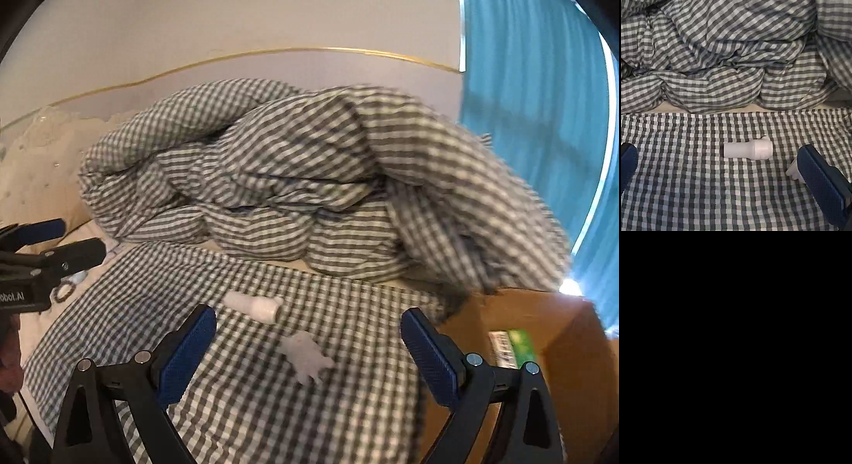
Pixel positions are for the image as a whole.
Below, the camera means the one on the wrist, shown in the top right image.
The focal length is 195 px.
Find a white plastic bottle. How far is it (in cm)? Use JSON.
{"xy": [748, 150], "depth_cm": 36.7}
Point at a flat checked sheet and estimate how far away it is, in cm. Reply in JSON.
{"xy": [692, 205], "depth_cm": 29.6}
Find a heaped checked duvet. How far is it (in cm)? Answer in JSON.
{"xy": [711, 38], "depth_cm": 38.2}
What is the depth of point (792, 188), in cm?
32.1
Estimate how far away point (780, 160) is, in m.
0.375
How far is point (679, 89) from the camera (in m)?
0.450
